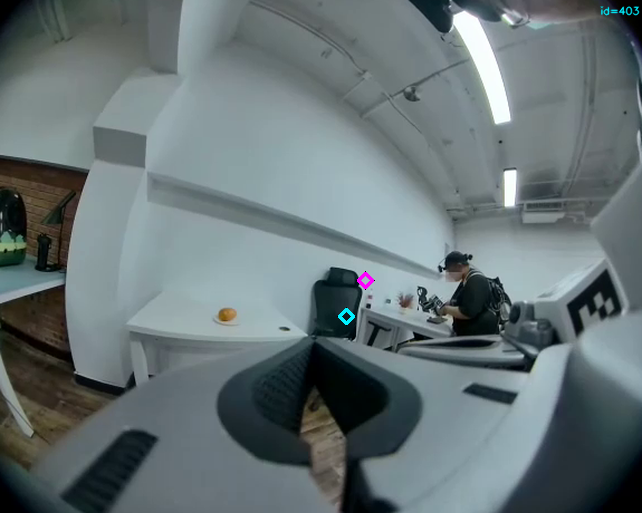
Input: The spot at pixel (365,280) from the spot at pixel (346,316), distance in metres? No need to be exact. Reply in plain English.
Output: Roughly 0.6 m in a straight line.
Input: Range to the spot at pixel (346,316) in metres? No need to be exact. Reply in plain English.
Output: I'd estimate 1.5 m.
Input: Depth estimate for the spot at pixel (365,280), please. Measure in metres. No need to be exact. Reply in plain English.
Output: It's about 1.9 m away.
